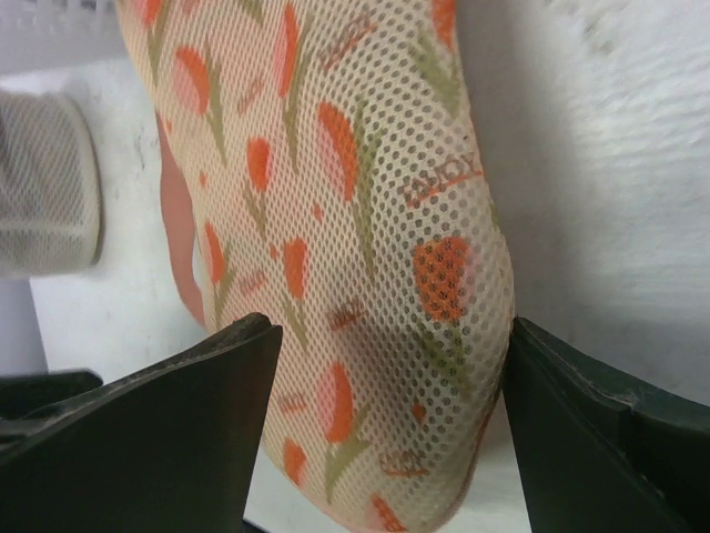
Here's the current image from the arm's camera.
Input: Looking at this photo, what's the depth of the spot at pixel (527,233)?
Output: roughly 151mm
Input: Which one is closer to the lens, the spot at pixel (650,37) or the spot at pixel (599,329), in this image?
Output: the spot at pixel (650,37)
Input: Give me the depth of the spot at pixel (549,364).
Output: roughly 99mm
Input: What distance separates the spot at pixel (628,143) from the camera?
Output: roughly 125mm
Input: Let me know the depth of the spot at pixel (702,182).
Output: roughly 114mm
Input: From the camera, how far is the spot at pixel (705,204)?
Output: roughly 114mm
